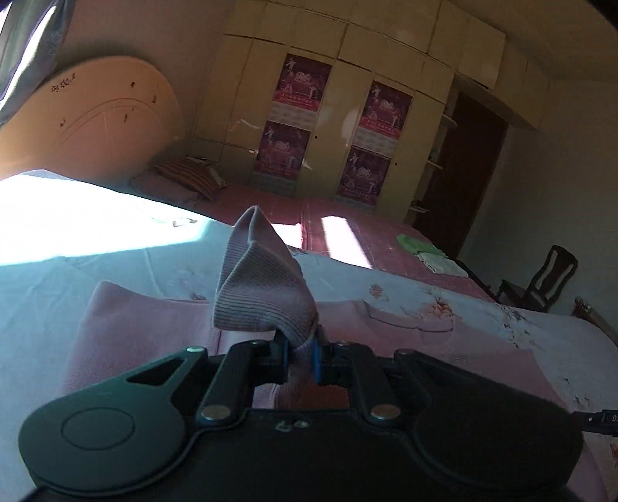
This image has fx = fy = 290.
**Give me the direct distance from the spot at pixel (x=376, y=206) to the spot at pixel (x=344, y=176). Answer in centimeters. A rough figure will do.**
It's about 41cm.

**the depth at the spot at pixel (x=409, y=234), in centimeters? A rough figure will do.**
Maybe 187cm.

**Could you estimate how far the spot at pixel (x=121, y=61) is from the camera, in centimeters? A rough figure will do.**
It's about 78cm away.

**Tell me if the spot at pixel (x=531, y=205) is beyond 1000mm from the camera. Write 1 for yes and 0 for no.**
1

